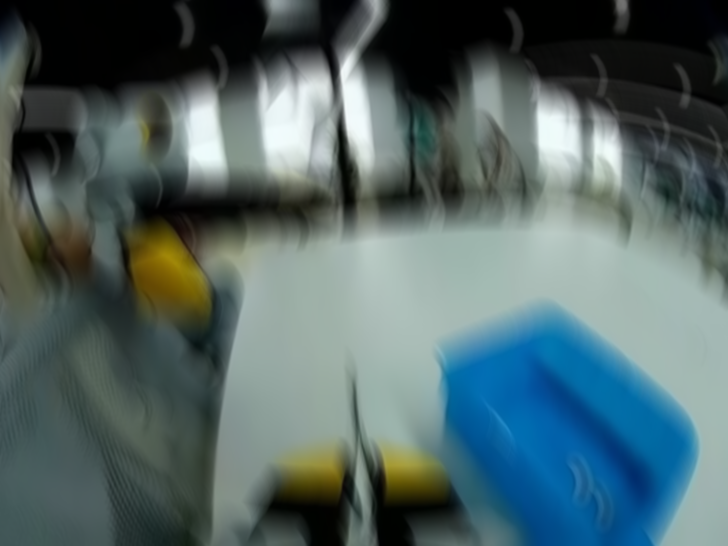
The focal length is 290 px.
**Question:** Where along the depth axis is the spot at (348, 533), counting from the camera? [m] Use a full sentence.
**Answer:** The spot at (348, 533) sits 0.111 meters from the camera.

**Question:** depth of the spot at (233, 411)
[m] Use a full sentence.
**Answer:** The camera is separated from the spot at (233, 411) by 0.199 meters.

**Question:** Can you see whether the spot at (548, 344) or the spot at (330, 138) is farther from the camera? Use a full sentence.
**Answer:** Of the spot at (548, 344) and the spot at (330, 138), the one farther from the camera is the spot at (330, 138).

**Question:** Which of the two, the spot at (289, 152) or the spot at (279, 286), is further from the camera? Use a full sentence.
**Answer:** Comparing how far the spot at (289, 152) and the spot at (279, 286) are from the camera, the farther is the spot at (289, 152).

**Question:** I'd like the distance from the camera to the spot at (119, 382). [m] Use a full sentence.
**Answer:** Relative to the camera, the spot at (119, 382) sits at a depth of 0.147 meters.

